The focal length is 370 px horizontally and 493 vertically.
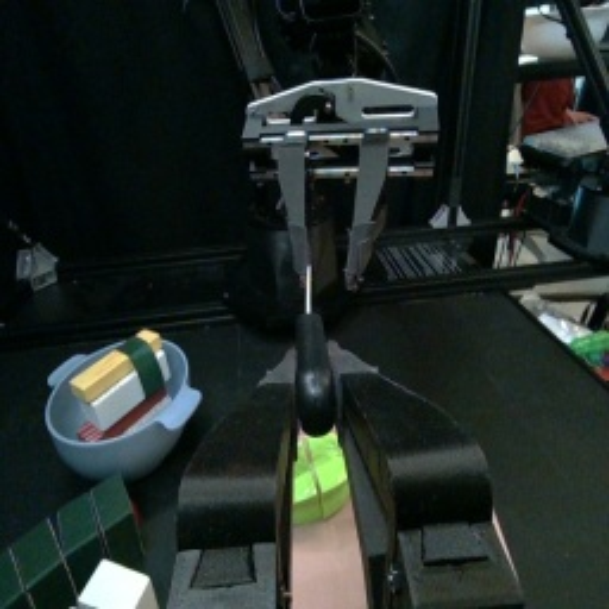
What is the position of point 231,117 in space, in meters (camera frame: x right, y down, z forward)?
(-0.118, -0.229, 0.599)

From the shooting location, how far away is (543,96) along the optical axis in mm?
2159

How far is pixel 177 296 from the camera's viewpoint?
0.575 meters

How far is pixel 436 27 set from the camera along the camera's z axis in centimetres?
61.9

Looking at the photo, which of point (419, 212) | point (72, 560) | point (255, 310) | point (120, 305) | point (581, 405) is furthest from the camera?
point (419, 212)

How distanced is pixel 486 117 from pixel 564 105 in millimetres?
2056

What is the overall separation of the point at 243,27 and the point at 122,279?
35.7cm

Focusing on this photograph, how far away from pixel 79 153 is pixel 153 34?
18.5cm

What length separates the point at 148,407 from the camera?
13.36 inches

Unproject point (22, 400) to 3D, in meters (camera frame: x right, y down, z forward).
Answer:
(-0.309, 0.077, 0.403)

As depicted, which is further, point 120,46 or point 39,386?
point 120,46

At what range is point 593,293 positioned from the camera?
2.744 ft

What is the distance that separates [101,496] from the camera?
0.873ft

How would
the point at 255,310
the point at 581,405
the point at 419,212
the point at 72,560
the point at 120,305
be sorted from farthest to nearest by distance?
1. the point at 419,212
2. the point at 120,305
3. the point at 255,310
4. the point at 581,405
5. the point at 72,560

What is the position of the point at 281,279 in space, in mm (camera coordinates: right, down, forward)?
(-30, -27, 483)

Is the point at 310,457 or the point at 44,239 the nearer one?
the point at 310,457

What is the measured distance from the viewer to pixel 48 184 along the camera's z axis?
602mm

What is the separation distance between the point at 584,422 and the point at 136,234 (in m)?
0.657

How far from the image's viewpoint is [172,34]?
21.73 inches

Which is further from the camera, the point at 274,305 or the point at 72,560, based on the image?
the point at 274,305

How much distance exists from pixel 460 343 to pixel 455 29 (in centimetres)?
41.5

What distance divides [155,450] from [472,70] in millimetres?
628

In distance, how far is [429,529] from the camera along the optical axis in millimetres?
72
